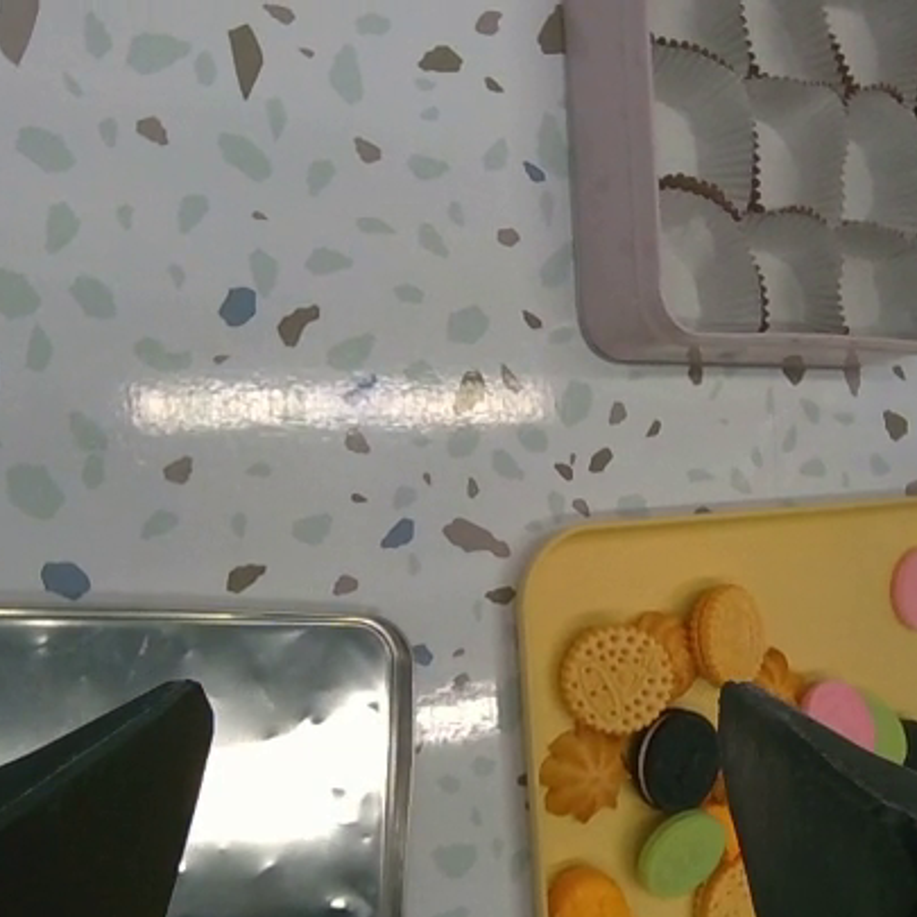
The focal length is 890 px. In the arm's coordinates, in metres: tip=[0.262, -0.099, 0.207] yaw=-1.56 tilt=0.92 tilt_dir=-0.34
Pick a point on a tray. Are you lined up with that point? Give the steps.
Tray: at (818, 564)
Spot straight below the gripper: (258, 618)
Gap right in the picture ≈ 0.275 m
Gap up in the picture ≈ 0.020 m
Picture right, in the arm's axes = (cos(yaw), sin(yaw)) = (cos(-1.56), sin(-1.56)) = (0.011, -1.000)
Picture up, in the arm's axes = (-sin(yaw), cos(yaw)) = (1.000, 0.011)
Move = gap right * picture right + gap up * picture up = 0.275 * (0.011, -1.000) + 0.020 * (1.000, 0.011) = (0.023, -0.275) m
New position = tip + move = (0.262, -0.099) + (0.023, -0.275) = (0.285, -0.374) m
Length of the move = sqrt(0.023^2 + (-0.275)^2) = 0.276 m
Lined up (within 0.02 m)? 0.276 >= 0.02, so no
